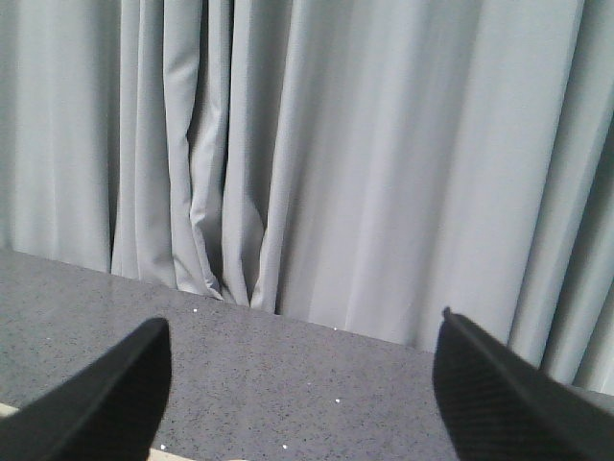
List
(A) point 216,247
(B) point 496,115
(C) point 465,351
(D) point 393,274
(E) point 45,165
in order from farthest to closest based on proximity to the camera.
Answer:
1. (E) point 45,165
2. (A) point 216,247
3. (D) point 393,274
4. (B) point 496,115
5. (C) point 465,351

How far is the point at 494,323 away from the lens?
0.67 metres

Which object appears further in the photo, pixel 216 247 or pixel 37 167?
pixel 37 167

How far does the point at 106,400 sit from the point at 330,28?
62.6cm

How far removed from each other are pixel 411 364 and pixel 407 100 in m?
0.36

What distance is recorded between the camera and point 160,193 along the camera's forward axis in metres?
0.73

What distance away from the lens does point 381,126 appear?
63.1 centimetres

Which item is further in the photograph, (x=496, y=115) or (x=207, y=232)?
(x=207, y=232)

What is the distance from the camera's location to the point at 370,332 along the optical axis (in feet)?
2.35

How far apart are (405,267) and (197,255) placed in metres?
0.32

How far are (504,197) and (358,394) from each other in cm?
31.6

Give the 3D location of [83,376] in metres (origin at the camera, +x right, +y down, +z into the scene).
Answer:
(-0.040, 0.028, 0.084)

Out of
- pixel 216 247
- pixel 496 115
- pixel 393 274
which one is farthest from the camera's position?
pixel 216 247

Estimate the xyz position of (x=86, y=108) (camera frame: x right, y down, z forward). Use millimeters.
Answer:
(-339, -170, 719)

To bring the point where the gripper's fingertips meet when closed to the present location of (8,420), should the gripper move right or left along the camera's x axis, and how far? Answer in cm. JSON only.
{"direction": "left", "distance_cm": 4.7}

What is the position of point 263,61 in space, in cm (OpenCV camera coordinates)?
(-6.4, -21.7, 64.7)

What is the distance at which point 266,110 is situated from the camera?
0.67 m

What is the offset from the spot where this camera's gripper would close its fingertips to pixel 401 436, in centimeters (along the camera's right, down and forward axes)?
(9.9, 20.5, 40.1)

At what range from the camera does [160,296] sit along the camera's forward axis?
0.74 meters

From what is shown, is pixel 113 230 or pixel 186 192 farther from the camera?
pixel 113 230

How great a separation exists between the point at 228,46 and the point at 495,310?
51.9 centimetres

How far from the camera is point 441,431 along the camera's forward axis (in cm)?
53.6

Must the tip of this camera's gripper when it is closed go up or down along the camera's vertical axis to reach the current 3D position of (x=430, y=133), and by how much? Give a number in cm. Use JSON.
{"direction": "up", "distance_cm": 14.8}

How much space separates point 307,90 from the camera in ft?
2.12

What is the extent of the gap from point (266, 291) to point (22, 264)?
1.327 feet

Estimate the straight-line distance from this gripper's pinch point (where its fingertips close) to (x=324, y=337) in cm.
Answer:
59.3

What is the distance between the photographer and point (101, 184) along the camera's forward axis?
0.76m
